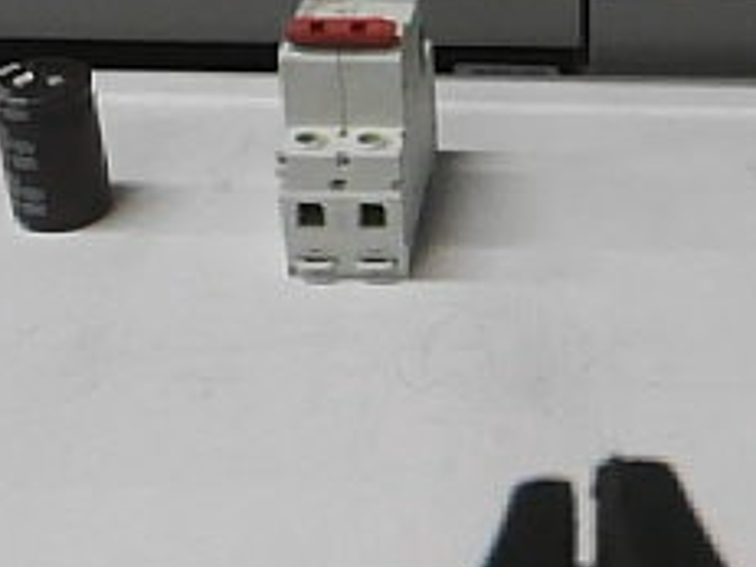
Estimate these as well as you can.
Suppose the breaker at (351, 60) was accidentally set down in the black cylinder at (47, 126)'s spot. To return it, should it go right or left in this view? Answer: Right.
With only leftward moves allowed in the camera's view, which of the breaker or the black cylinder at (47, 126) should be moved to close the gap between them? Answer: The breaker.
